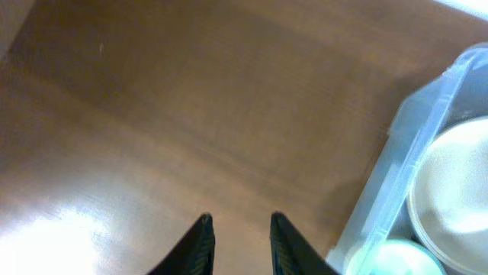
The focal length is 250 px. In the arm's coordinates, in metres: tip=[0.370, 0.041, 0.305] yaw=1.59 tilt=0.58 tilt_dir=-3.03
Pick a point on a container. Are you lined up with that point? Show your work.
Container: at (450, 101)
Spot straight below the gripper: (255, 181)
Offset right in the picture ≈ 0.209 m
Offset up in the picture ≈ 0.093 m
Picture right, in the arm's axes = (cos(yaw), sin(yaw)) = (cos(1.59), sin(1.59)) = (-0.019, 1.000)
Picture up, in the arm's axes = (-sin(yaw), cos(yaw)) = (-1.000, -0.019)
Move = offset right × picture right + offset up × picture up = 0.209 × (-0.019, 1.000) + 0.093 × (-1.000, -0.019) = (-0.097, 0.207) m
Target = tip + move = (0.370, 0.041) + (-0.097, 0.207) = (0.273, 0.248) m
Distance to move = √((-0.097)² + 0.207²) = 0.229 m
Lined up (within 0.02 m)? 0.229 ≥ 0.02, so no
